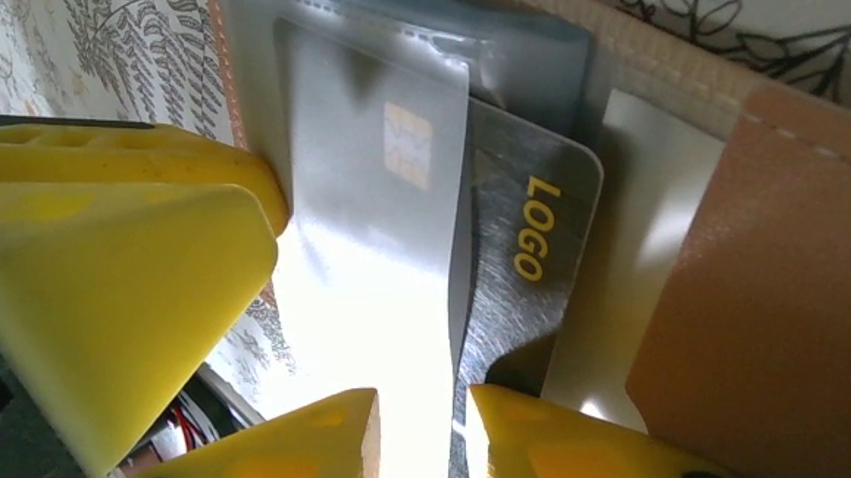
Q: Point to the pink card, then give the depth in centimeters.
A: Can't see any pink card.
Q: At which pixel can you see a dark card, and how far away, in centimeters?
A: (531,231), 8 cm
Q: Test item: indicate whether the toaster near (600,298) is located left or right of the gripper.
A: No toaster visible.
